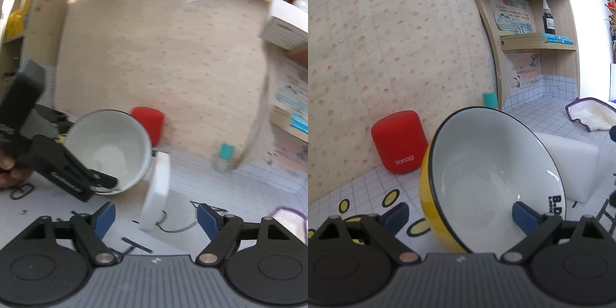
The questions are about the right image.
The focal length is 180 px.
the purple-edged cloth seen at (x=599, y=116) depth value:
27.5 cm
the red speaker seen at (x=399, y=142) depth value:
22.9 cm
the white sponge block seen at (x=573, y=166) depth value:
14.4 cm
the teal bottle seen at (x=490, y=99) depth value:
32.9 cm
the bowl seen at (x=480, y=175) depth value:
14.7 cm
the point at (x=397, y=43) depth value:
23.1 cm
